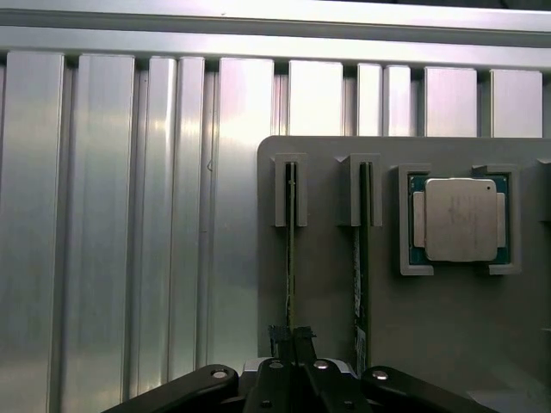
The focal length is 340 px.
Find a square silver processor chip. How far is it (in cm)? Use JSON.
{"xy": [456, 219], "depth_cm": 17.2}
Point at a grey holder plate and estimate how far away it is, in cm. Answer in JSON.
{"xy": [327, 292], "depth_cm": 18.1}
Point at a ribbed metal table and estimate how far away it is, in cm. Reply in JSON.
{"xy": [112, 215], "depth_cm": 18.8}
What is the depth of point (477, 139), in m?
0.190
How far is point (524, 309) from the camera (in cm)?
18.6
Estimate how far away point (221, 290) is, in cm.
18.7
